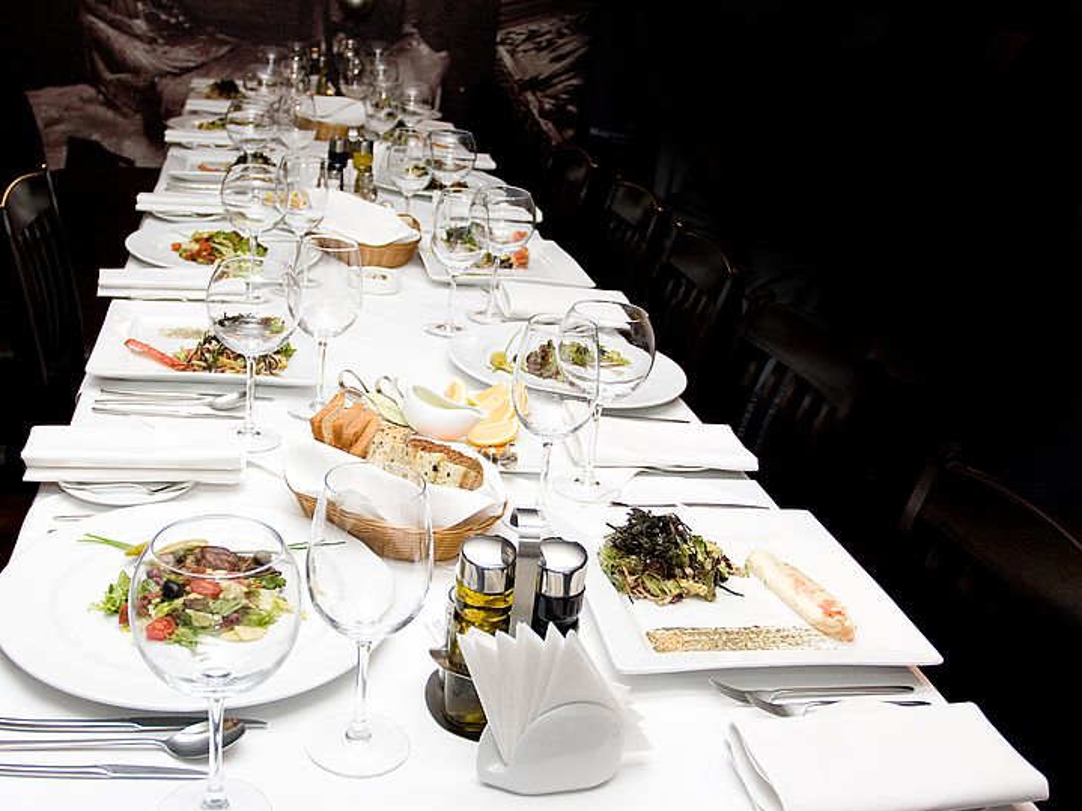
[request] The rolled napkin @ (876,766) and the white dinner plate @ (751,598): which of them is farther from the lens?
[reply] The white dinner plate.
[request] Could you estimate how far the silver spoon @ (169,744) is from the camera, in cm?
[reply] 128 centimetres.
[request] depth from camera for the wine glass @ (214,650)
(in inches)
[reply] 46 inches.
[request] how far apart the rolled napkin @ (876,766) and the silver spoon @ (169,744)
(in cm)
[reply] 50 centimetres.
